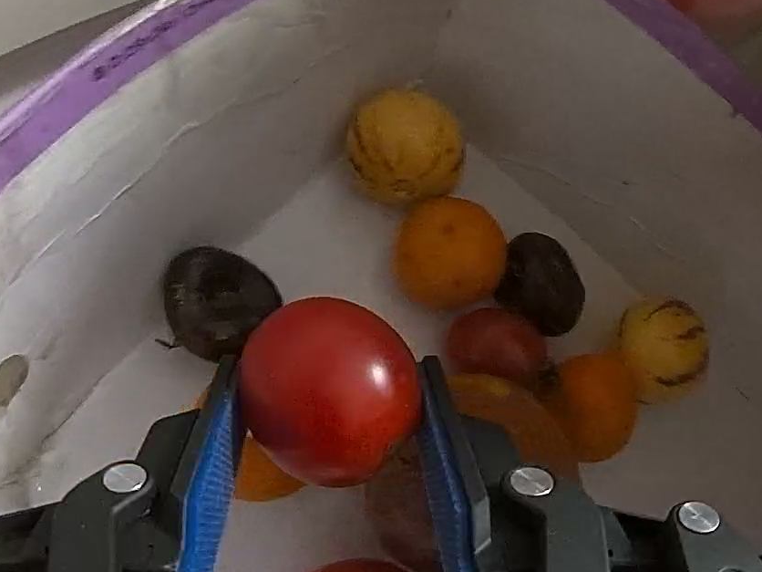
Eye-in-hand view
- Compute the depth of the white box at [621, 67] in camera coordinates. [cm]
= 17.4
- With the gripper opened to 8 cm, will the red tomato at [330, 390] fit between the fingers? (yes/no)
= Yes
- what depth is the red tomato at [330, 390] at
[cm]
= 9.6
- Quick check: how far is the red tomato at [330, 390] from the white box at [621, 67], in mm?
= 155
